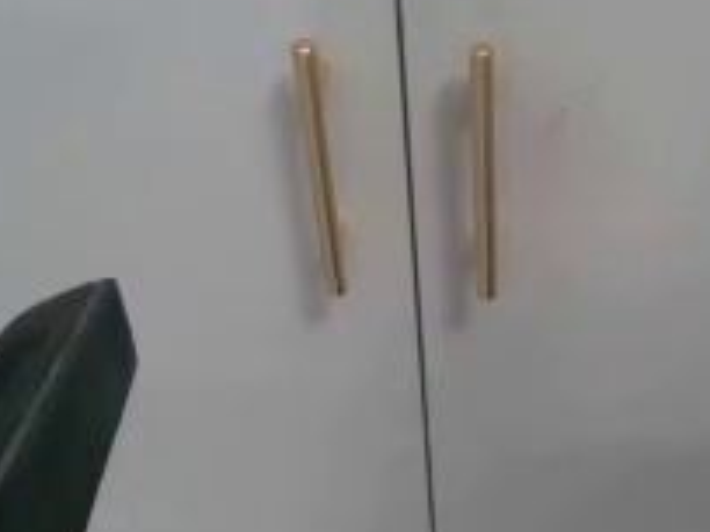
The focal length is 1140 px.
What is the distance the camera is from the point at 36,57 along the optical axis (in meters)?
0.533

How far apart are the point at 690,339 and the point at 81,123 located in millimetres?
326

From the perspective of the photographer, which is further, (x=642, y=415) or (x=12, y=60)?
(x=642, y=415)

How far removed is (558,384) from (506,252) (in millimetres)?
101

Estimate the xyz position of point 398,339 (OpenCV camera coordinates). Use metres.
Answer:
(0.025, 0.040, 0.624)

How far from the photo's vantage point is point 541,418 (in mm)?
654

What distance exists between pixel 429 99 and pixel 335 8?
0.059m

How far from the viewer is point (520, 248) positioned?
1.884 ft

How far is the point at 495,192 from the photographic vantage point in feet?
1.812

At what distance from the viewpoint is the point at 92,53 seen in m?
0.528

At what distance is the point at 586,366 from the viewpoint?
623 millimetres

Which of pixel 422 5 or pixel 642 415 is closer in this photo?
pixel 422 5

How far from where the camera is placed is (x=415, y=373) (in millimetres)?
639

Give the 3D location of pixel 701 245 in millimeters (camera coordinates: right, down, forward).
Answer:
(173, -11, 560)

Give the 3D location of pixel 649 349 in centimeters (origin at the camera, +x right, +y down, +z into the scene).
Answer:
(16.0, 4.5, 60.8)

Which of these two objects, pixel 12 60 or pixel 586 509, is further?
pixel 586 509

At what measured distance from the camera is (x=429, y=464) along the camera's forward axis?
691 millimetres

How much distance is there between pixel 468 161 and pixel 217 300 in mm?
160

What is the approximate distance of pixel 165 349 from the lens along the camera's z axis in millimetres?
644

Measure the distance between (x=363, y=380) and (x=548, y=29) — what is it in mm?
238

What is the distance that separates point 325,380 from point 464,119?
0.623 feet
